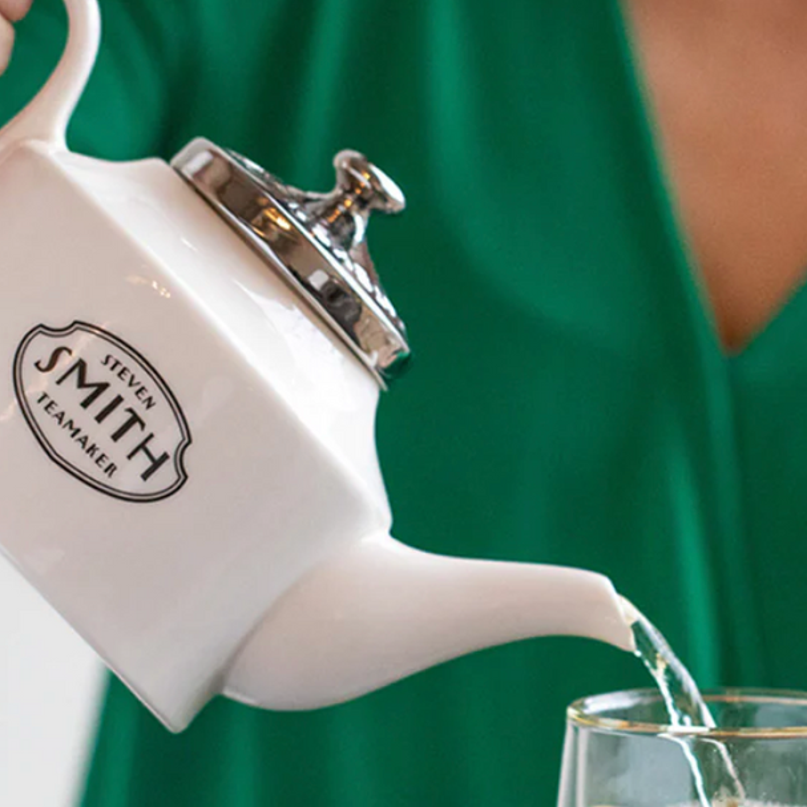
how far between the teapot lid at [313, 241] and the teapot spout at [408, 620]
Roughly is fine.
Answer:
Approximately 10 centimeters
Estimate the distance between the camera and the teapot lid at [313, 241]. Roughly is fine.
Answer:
Approximately 63 centimeters
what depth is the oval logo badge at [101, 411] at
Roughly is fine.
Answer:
Approximately 62 centimeters
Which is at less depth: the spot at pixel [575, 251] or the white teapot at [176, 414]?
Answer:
The white teapot at [176, 414]
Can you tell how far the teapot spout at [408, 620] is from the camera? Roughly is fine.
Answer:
Approximately 65 centimeters
